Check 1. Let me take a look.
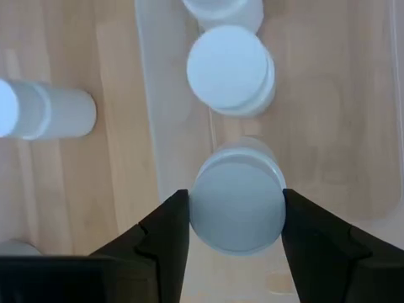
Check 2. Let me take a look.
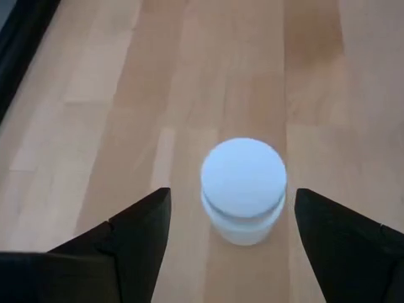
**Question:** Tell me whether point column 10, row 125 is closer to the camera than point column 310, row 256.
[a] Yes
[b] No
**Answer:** [b]

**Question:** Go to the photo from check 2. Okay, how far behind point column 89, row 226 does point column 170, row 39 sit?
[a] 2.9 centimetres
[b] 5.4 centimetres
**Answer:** [b]

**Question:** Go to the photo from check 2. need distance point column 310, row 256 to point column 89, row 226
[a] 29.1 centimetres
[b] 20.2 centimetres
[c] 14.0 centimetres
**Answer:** [c]

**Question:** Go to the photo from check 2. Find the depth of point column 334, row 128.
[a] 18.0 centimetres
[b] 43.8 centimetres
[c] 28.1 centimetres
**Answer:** [a]

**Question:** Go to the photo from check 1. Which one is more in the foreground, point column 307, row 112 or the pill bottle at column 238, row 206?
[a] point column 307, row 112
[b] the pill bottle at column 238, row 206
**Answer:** [b]

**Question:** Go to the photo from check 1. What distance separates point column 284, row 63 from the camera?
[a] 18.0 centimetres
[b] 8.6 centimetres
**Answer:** [a]

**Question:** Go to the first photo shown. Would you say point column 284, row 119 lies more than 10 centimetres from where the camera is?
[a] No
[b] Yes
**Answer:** [b]

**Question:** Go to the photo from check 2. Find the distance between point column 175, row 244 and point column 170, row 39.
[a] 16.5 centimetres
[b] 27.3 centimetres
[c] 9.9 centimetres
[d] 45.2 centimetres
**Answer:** [a]

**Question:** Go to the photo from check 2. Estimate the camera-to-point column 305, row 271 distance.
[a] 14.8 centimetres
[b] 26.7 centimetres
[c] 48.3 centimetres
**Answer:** [a]

